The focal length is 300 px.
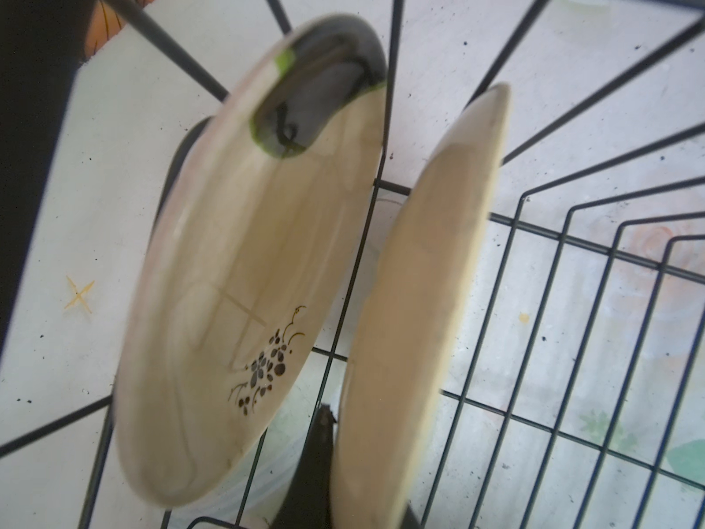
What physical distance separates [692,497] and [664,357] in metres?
0.080

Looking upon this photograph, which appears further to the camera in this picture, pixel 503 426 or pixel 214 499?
pixel 214 499

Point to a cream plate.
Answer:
(415, 298)

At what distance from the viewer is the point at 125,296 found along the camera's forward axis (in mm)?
211

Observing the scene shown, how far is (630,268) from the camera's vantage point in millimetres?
181

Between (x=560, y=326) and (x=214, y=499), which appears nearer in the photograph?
(x=560, y=326)

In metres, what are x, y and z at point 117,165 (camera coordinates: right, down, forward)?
(-0.169, -0.067, 0.206)

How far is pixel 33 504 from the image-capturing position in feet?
0.738

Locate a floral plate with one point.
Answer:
(245, 257)

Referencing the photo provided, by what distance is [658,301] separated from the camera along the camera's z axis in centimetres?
18.2

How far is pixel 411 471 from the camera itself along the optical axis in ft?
0.172

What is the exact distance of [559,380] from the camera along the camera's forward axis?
18.9 cm

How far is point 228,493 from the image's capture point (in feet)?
0.695

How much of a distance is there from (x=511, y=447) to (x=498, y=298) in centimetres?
8.9

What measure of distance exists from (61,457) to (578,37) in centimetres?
44.5

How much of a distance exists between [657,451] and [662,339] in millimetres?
64

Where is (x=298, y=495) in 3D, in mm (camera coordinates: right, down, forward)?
(-12, 47, 66)

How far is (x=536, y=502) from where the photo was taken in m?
0.195
